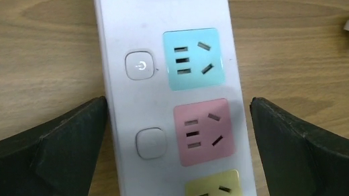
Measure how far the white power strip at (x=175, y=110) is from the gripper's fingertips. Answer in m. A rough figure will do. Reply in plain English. The distance separating the white power strip at (x=175, y=110) from the fingertips is 0.01 m.
